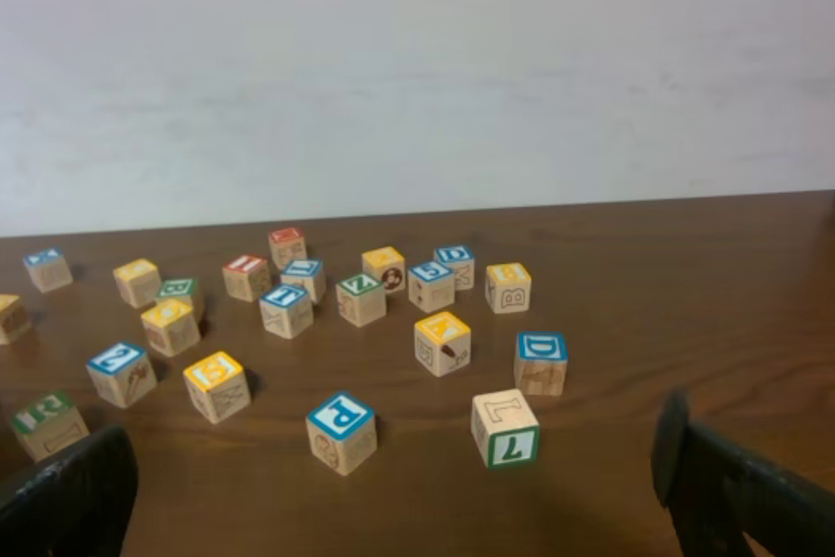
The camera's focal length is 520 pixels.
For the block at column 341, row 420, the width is 41 mm.
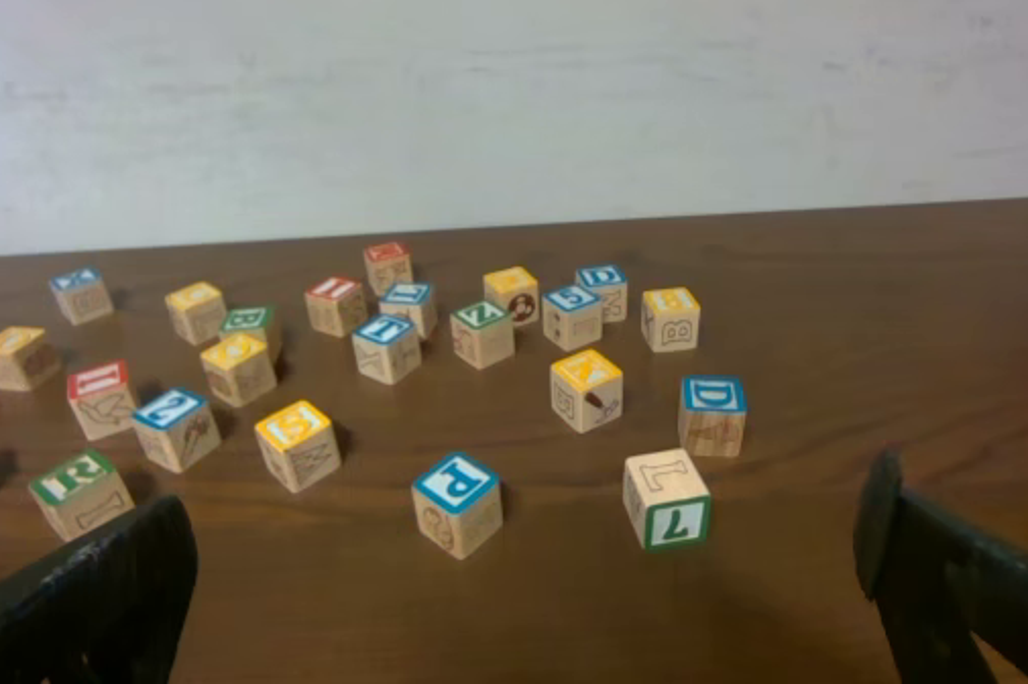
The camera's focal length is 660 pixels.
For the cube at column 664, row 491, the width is 39 mm.
